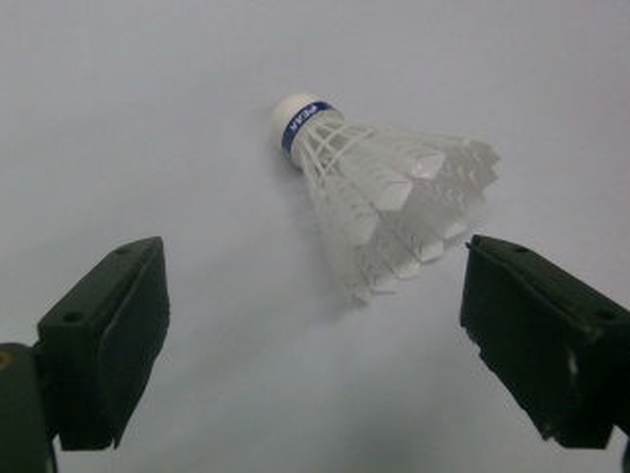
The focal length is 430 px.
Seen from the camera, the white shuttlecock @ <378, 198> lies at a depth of 12 cm.
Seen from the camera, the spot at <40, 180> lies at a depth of 15 cm.
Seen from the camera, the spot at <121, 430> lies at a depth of 7 cm.
